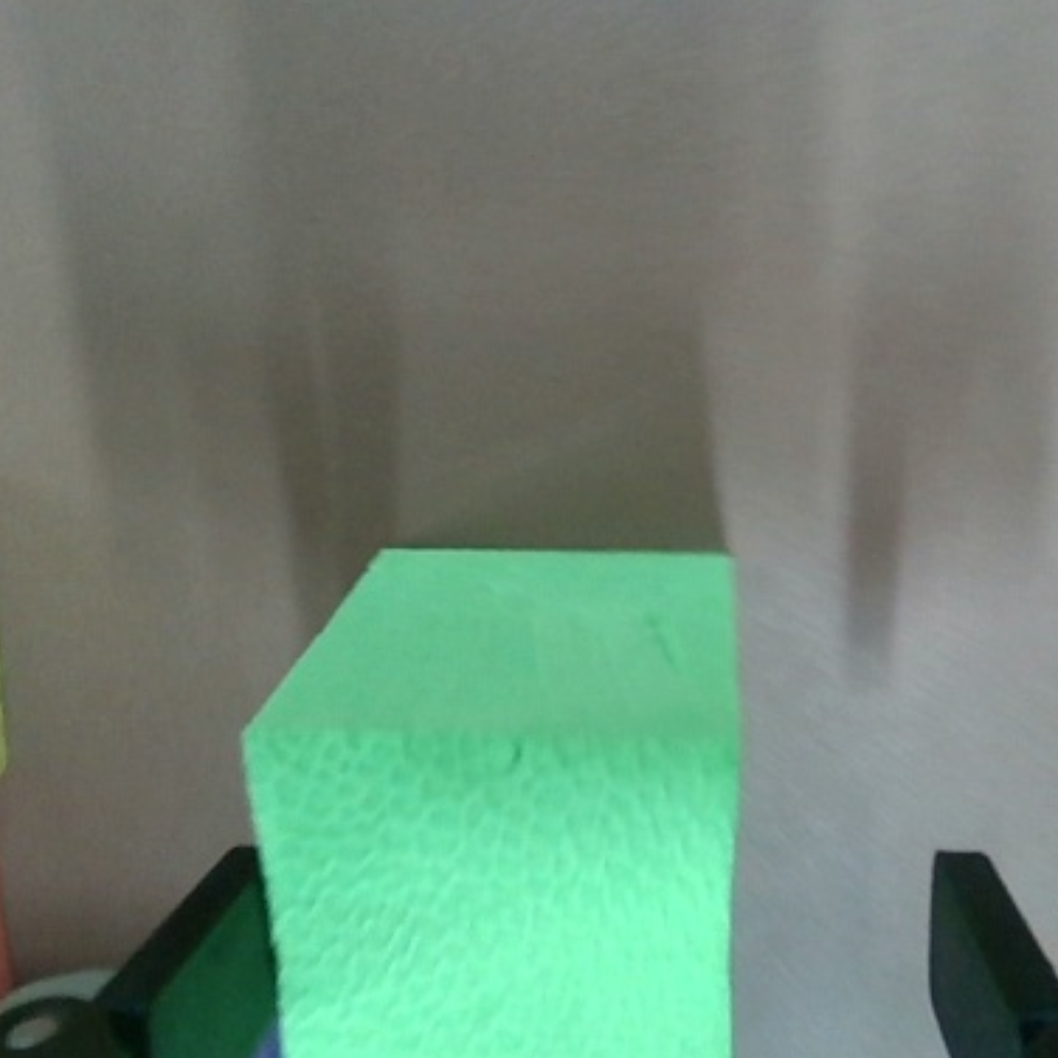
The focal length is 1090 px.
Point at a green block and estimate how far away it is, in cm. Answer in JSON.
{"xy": [491, 769], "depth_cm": 12.7}
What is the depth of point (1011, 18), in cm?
15.9
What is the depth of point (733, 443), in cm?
18.0
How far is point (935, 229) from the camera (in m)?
0.168
